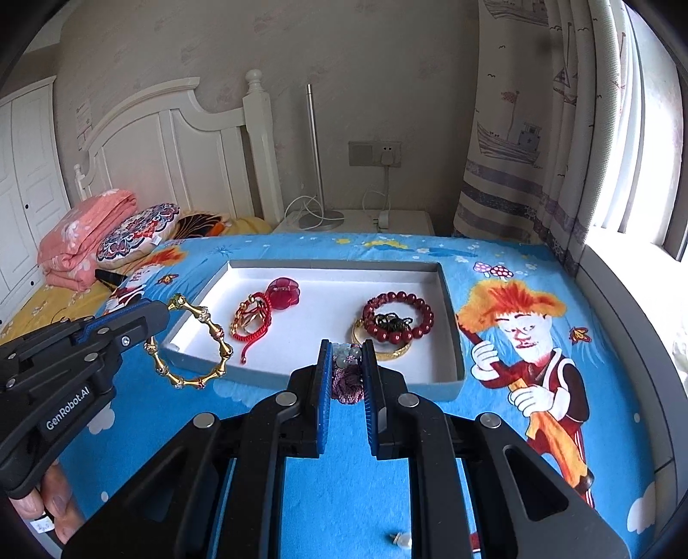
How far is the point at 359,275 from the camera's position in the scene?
1.109ft

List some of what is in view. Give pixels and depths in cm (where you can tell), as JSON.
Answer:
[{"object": "blue cartoon bedsheet", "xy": [538, 387], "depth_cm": 19.2}, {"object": "gold bangle", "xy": [393, 354]}, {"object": "folded pink blanket", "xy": [82, 232]}, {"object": "white tray", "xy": [452, 327], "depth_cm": 24.1}]

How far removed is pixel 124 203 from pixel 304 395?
1.432 metres

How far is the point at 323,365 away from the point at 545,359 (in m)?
0.257

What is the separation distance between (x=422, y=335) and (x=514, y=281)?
194 mm

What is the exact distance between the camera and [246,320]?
11.31 inches

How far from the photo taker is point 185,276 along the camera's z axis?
38.5cm

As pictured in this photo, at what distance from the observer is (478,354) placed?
23.6cm

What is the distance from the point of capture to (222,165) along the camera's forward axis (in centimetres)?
86.7

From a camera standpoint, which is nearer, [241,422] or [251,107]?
[241,422]

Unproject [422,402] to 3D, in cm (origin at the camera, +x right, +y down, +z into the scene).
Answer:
(2.4, 3.7, 7.5)

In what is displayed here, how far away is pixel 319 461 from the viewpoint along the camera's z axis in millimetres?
170

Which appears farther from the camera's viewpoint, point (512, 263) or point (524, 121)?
point (524, 121)

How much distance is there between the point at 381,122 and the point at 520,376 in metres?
0.828

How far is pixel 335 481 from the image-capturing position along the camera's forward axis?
6.12 inches

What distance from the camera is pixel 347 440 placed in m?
0.183

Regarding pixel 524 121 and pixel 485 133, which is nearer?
pixel 524 121

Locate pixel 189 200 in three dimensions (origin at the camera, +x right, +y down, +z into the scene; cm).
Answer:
(-68.5, -37.0, 97.7)
